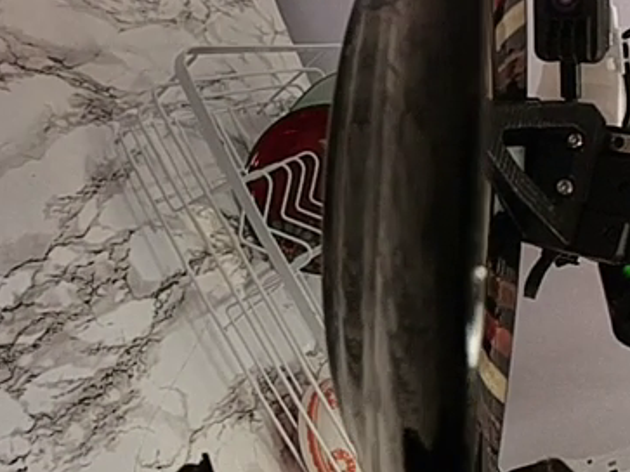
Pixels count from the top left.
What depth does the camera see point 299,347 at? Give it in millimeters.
About 544 mm
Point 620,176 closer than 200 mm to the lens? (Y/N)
N
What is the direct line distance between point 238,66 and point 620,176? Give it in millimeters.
About 506 mm
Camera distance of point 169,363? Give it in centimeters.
About 41.4 cm
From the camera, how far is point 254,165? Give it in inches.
About 21.6 in
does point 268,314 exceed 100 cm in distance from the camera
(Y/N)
N
